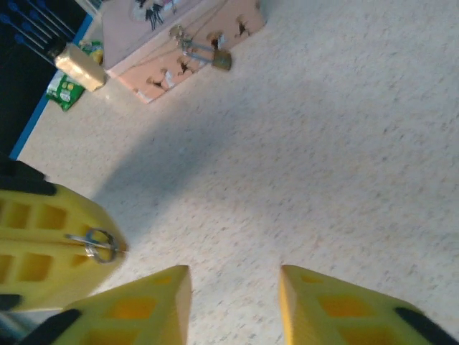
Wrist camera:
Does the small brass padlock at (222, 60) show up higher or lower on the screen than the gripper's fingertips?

higher

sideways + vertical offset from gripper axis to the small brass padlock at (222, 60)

left by 15 mm, up by 41 mm

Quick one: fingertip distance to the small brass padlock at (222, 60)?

375 mm

